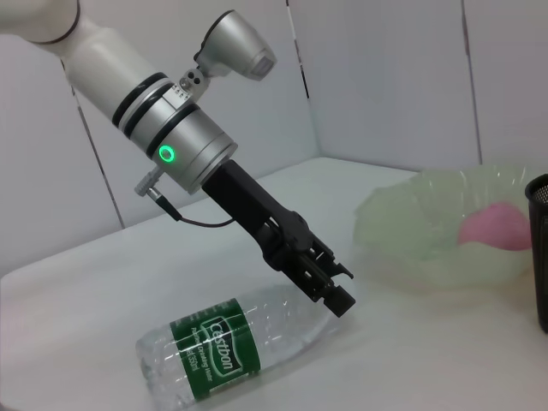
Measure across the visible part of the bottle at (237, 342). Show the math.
Actual size ≈ 5.8 cm
Opposite edges: (219, 304), (252, 374)
Size in pixels = √((252 - 219)² + (374 - 304)²) = 77 px
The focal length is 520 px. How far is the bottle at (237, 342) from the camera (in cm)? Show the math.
Depth = focal length × actual size / size in pixels = 520 × 5.8 / 77 = 39.2 cm
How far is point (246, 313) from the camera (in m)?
0.404
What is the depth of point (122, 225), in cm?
90.4
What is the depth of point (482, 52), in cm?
60.4
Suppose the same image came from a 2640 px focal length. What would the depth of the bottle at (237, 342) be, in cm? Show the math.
Depth = focal length × actual size / size in pixels = 2640 × 5.8 / 77 = 198.9 cm
